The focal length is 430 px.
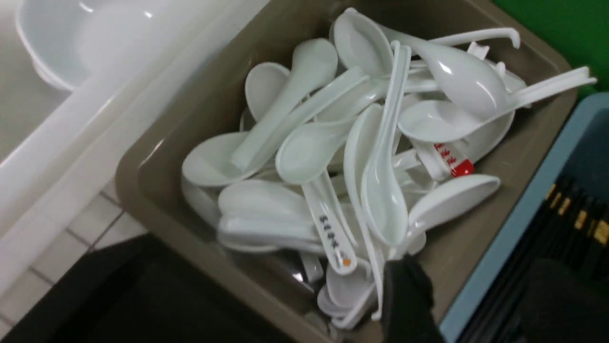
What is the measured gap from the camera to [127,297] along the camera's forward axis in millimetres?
339

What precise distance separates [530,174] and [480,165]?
0.161 feet

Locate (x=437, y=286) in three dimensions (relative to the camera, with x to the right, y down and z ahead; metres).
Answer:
(0.083, 0.072, 0.289)

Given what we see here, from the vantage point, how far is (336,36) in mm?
353

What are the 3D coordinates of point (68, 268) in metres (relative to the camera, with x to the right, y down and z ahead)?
(-0.191, 0.070, 0.340)

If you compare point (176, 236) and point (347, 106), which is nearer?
point (176, 236)

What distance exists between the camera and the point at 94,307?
322 mm

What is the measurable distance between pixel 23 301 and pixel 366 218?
0.880 ft

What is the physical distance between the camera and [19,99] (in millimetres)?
364

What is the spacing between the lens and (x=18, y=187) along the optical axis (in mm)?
214

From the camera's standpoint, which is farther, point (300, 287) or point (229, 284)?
point (300, 287)

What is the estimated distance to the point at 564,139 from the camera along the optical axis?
1.066ft

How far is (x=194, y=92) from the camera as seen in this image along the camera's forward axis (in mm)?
289

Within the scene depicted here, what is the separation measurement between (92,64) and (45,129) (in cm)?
16.1

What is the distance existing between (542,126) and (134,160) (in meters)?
0.292

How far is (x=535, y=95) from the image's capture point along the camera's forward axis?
0.333 meters

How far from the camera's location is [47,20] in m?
0.350

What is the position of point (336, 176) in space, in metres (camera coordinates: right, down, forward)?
(0.018, -0.002, 0.328)

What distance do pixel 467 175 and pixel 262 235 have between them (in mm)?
150

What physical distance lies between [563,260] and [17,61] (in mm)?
507

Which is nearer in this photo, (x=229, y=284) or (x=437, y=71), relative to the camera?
(x=229, y=284)
